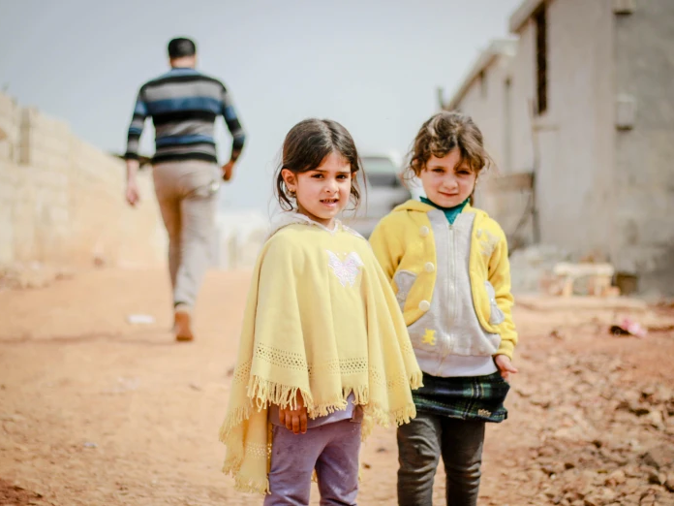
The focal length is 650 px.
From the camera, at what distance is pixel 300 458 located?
177 cm

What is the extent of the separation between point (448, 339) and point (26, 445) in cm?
184

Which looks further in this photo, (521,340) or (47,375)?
(521,340)

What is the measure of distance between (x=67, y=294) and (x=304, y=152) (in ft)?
21.8

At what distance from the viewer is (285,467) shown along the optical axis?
1.76 metres

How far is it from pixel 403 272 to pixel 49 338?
3.75m

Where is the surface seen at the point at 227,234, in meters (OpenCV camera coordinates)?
(-5.11, -0.88, 30.24)

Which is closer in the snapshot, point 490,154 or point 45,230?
point 490,154

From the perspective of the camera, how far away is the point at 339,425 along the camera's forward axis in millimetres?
1831

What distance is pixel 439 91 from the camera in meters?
19.2

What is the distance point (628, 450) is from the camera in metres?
2.94

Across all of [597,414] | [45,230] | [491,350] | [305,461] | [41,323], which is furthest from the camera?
[45,230]

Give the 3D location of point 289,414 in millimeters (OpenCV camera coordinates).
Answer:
(-126, 424, 1711)

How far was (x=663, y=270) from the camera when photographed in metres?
8.30

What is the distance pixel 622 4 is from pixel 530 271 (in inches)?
149

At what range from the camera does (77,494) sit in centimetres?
232

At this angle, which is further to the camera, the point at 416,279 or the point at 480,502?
the point at 480,502

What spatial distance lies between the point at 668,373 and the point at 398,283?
2546mm

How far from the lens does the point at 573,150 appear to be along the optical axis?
31.5ft

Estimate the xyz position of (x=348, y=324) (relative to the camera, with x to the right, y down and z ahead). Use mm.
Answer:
(31, 196, 1790)

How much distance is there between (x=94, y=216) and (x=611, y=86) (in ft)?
31.9

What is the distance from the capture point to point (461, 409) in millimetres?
2157

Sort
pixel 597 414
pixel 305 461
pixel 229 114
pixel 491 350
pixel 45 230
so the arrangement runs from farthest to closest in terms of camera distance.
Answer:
pixel 45 230 → pixel 229 114 → pixel 597 414 → pixel 491 350 → pixel 305 461
